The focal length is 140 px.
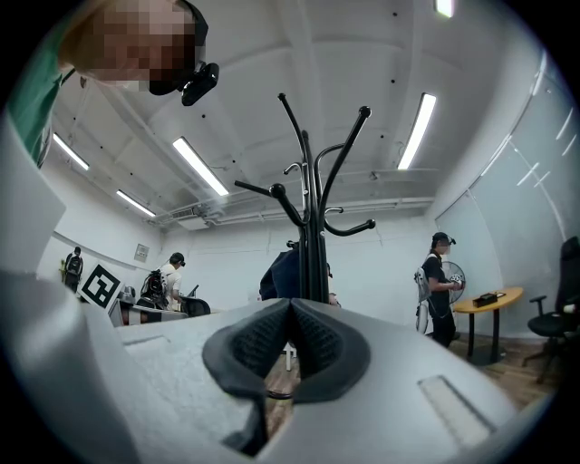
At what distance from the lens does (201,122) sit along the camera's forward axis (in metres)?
1.845

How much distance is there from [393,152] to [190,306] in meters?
4.143

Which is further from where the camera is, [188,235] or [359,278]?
[188,235]

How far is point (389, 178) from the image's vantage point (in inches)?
102.66

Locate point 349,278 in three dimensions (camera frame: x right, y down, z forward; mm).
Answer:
(1159, 944, 2502)

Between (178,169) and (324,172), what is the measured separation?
3473 millimetres

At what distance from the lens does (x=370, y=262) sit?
2527 mm

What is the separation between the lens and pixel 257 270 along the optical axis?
300.2cm

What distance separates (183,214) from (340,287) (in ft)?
14.126

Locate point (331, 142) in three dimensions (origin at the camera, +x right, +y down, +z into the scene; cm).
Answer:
(82.4, -179.2, 244.0)

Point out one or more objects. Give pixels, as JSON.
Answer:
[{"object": "cap", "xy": [441, 237]}]

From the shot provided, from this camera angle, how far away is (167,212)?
3269 mm

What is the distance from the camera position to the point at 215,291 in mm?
2996

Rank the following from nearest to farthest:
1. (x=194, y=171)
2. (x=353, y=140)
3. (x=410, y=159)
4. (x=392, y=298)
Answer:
(x=353, y=140)
(x=410, y=159)
(x=392, y=298)
(x=194, y=171)

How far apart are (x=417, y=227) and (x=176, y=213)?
20.708 feet

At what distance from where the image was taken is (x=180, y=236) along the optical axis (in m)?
4.044

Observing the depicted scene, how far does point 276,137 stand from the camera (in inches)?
91.98

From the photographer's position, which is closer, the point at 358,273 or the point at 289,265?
the point at 289,265
